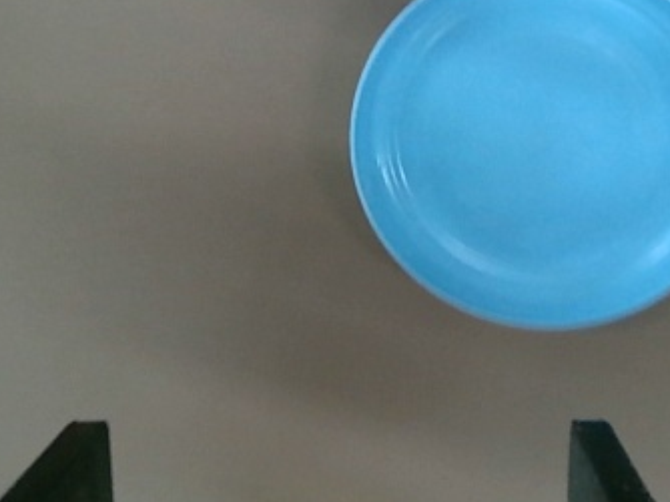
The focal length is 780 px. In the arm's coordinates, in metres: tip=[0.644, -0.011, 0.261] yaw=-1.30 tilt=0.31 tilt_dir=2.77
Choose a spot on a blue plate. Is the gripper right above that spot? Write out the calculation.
Blue plate: at (548, 129)
Spot straight below the gripper: (464, 99)
Offset right in the picture ≈ 0.044 m
Offset up in the picture ≈ -0.015 m
Picture right, in the arm's axes = (cos(yaw), sin(yaw)) = (cos(-1.30), sin(-1.30)) = (0.267, -0.964)
Picture up, in the arm's axes = (-sin(yaw), cos(yaw)) = (0.964, 0.267)
Move = offset right * picture right + offset up * picture up = 0.044 * (0.267, -0.964) + (-0.015) * (0.964, 0.267) = (-0.003, -0.046) m
Goal = tip + move = (0.644, -0.011) + (-0.003, -0.046) = (0.641, -0.057) m
Length of the move = sqrt((-0.003)^2 + (-0.046)^2) = 0.046 m
Lined up (within 0.02 m)? 0.046 >= 0.02, so no
